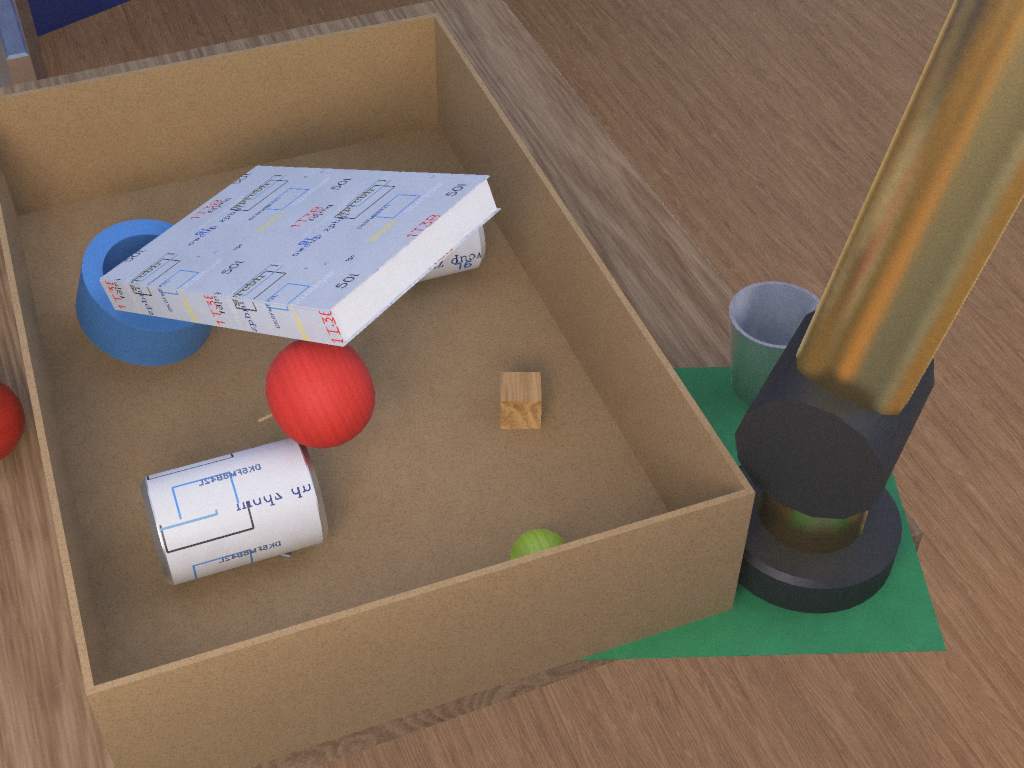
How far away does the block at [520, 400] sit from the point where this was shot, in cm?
~100.6 centimetres
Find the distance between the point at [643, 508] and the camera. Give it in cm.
~97.3 centimetres
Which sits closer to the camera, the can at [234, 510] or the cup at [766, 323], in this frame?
the can
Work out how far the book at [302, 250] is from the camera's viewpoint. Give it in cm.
~92.9 centimetres
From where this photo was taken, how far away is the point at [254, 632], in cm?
~89.7 centimetres
